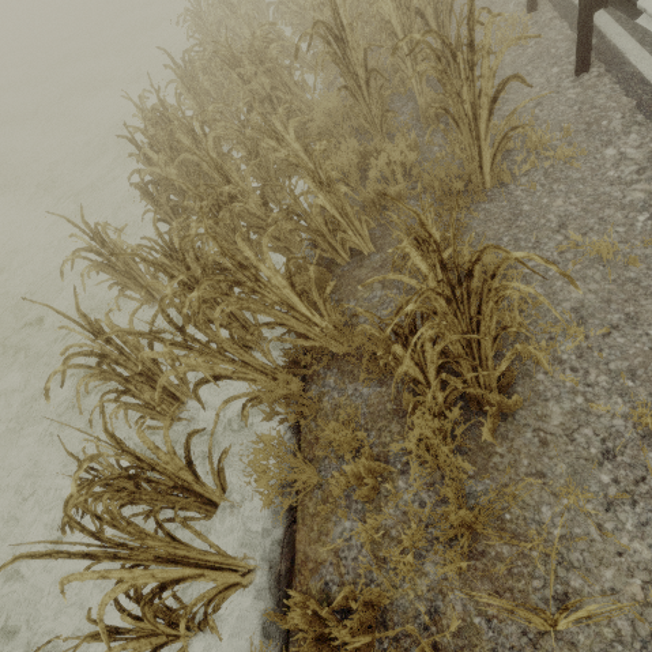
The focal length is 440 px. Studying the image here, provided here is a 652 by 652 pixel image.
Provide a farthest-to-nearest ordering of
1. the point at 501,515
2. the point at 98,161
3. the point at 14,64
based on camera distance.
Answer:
the point at 14,64
the point at 98,161
the point at 501,515

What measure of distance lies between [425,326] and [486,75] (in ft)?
8.34

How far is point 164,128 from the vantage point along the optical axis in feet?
19.8

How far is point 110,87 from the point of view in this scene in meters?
14.4

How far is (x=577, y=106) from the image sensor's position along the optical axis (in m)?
4.65

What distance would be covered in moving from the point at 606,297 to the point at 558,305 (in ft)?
1.07

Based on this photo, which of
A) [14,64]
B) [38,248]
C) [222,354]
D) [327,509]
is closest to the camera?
[327,509]

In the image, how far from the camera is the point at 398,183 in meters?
4.70

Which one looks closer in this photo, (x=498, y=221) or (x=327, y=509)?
(x=327, y=509)

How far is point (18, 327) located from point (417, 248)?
741cm

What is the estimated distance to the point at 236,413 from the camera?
461cm

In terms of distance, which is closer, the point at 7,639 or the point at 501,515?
the point at 501,515

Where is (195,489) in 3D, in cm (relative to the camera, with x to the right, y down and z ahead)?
(-103, 126, 351)

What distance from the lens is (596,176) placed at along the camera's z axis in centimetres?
404

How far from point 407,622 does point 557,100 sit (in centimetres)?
524

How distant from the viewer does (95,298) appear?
6.90 meters

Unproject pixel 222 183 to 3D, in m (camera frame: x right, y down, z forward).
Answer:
(-1.16, -1.60, 4.66)

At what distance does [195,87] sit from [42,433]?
558 centimetres

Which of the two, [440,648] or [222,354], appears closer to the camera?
[440,648]

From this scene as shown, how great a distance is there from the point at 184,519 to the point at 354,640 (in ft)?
5.27

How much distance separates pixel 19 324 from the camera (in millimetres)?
7350

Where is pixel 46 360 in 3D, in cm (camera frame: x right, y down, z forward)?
(-421, 49, 645)

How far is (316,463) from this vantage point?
3.61 meters
